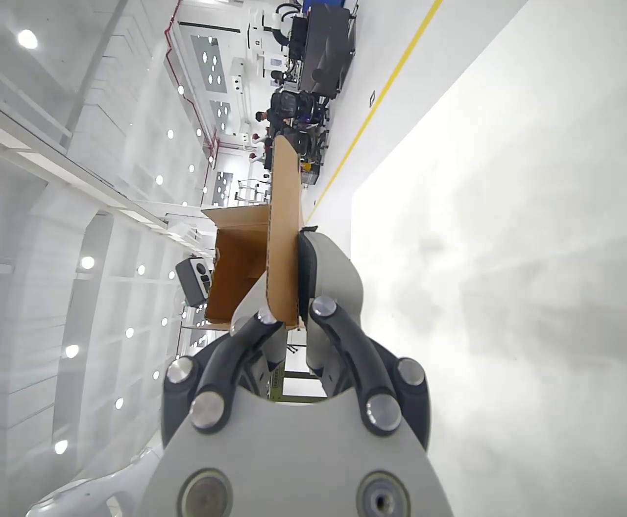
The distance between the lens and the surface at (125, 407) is 173.8 inches.
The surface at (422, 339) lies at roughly 14.3 inches from the camera.
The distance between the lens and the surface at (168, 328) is 225.6 inches.
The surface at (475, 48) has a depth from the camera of 40.1 inches.
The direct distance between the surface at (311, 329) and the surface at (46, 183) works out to 177.1 inches.
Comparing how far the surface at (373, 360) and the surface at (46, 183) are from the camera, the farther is the surface at (46, 183).
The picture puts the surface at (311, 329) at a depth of 3.3 inches.
